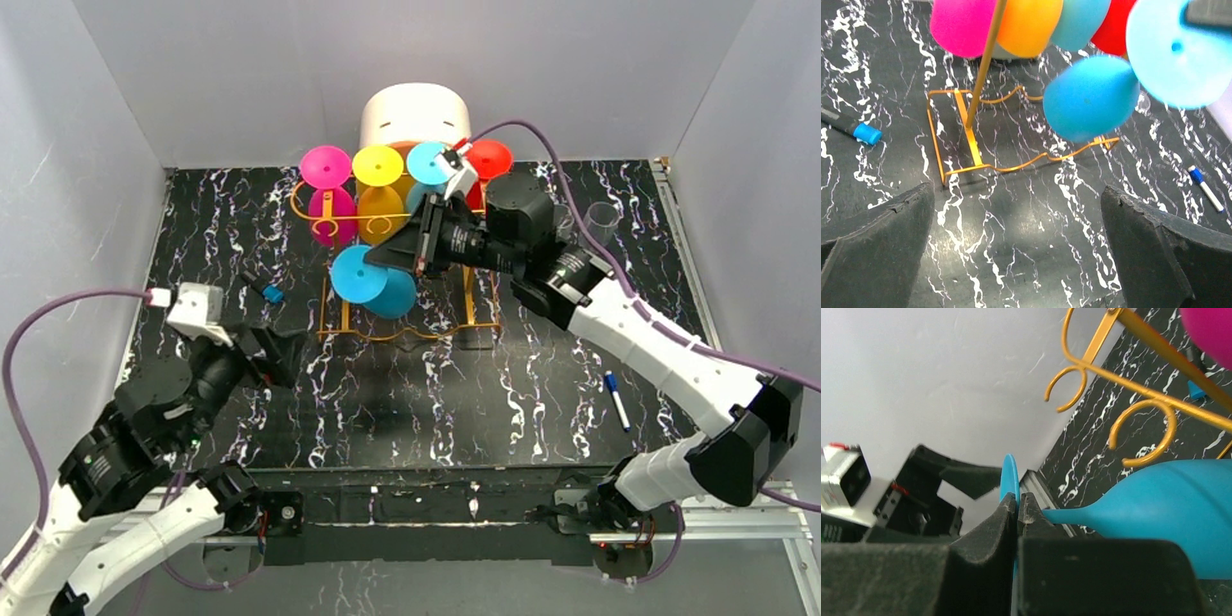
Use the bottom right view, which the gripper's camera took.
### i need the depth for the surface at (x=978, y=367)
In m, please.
0.615 m

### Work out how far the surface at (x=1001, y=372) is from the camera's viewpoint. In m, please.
0.636 m

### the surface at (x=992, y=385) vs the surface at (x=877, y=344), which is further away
the surface at (x=992, y=385)

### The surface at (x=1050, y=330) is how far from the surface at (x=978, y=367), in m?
0.181 m

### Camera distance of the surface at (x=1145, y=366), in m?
0.565 m

